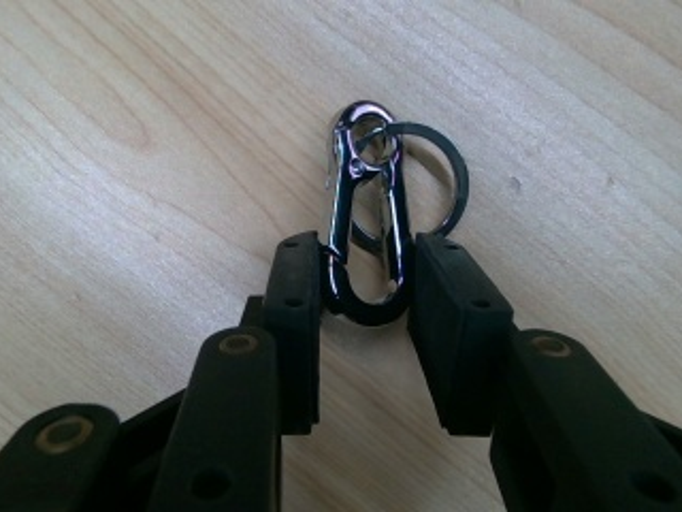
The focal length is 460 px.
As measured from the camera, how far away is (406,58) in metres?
0.109

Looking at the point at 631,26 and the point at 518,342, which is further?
the point at 631,26

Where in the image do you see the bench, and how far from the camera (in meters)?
(37, 193), 0.109 meters

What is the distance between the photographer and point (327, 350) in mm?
113

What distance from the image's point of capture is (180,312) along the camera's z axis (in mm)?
111

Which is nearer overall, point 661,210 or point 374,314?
point 374,314

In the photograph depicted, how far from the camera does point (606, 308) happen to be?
114mm

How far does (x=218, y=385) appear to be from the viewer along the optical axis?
59 millimetres

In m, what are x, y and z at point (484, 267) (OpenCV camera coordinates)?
(0.035, 0.003, 0.113)

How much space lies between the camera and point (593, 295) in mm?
114

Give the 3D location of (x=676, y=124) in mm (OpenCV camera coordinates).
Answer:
(79, -31, 111)

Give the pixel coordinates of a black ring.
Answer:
[431, 169]

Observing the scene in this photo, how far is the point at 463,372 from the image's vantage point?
72 mm

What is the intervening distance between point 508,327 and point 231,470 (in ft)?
0.144

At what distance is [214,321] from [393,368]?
0.045 metres

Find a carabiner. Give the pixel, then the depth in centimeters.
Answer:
(365,218), 9.6 centimeters

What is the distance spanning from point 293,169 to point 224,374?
0.061 meters

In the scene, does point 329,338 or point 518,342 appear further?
point 329,338

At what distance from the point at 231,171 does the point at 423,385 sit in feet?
0.228

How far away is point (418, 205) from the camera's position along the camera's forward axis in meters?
0.109
